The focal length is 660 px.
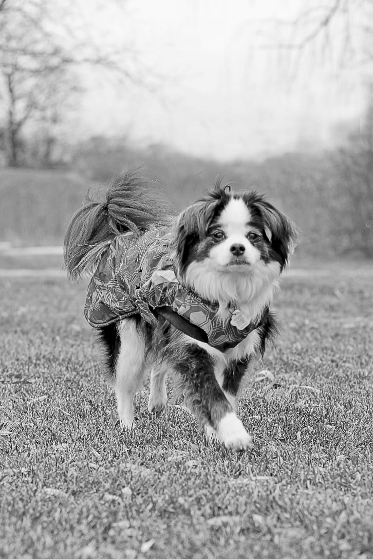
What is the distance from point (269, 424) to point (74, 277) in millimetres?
1635

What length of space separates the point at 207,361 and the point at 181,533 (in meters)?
1.13

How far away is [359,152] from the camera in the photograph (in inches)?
669

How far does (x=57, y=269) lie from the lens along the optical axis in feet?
51.6

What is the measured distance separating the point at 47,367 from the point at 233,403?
226cm

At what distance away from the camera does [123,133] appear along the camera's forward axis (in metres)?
24.5

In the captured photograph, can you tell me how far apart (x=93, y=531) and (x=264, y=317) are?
63.9 inches

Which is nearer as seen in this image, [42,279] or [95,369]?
[95,369]

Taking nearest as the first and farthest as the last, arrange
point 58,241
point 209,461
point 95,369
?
1. point 209,461
2. point 95,369
3. point 58,241

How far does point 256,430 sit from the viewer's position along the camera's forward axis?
3783 mm

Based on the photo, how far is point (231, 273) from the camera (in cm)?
336

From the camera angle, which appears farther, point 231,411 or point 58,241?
point 58,241

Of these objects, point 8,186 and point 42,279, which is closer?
point 42,279

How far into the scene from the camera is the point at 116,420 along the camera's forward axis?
412 cm

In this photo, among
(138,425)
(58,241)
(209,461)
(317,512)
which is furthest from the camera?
(58,241)

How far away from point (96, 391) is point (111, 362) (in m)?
0.71

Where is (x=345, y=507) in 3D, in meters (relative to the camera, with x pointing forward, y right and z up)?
(2.68, 0.64, -0.92)

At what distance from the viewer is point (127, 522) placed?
2.55 metres

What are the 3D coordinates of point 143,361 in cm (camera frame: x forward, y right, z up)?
(399, -26, -50)

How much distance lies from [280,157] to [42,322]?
42.4 ft

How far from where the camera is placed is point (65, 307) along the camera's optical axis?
9273 mm

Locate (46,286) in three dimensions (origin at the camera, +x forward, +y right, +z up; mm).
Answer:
(11953, -2537, -132)

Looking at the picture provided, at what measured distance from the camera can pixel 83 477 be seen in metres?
3.02
